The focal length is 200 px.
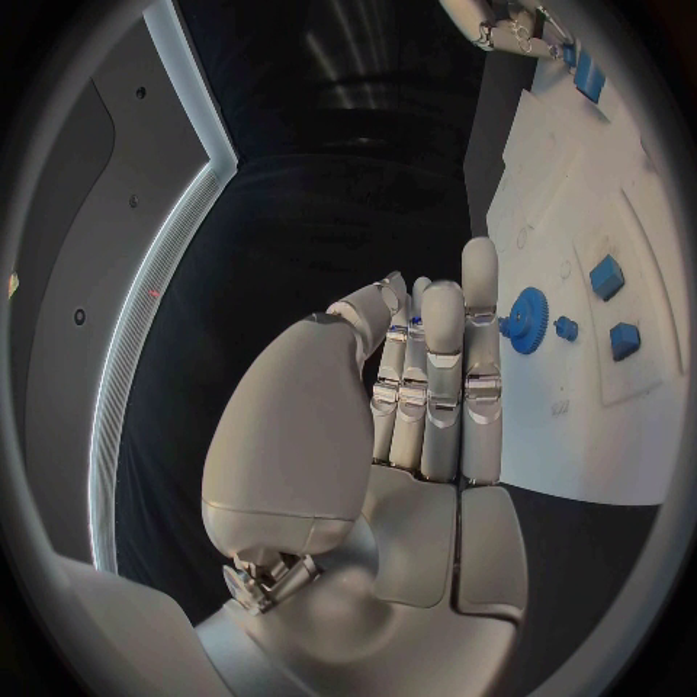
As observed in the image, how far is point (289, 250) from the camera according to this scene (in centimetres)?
77.4

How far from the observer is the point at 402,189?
29.60 inches

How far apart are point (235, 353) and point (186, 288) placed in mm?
596

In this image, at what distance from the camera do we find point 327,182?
33.49 inches

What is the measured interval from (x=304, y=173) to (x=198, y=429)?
3.763 feet

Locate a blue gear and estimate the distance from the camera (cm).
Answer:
(526, 315), 15.4 cm

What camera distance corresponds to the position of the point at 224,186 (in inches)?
45.19

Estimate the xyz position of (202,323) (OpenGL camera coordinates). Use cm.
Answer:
(-70.9, 9.9, -78.2)

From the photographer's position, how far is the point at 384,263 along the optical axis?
2.226 feet

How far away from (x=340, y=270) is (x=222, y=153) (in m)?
1.42

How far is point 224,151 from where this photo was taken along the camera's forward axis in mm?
1047

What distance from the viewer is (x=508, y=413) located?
7.43 inches

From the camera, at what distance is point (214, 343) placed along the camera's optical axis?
0.74 meters

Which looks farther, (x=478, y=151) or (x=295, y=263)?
(x=295, y=263)

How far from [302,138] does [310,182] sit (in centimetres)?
36.3

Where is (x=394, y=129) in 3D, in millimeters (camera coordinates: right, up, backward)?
(223, 903, -760)

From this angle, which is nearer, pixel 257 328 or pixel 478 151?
pixel 478 151

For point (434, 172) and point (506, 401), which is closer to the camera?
point (506, 401)
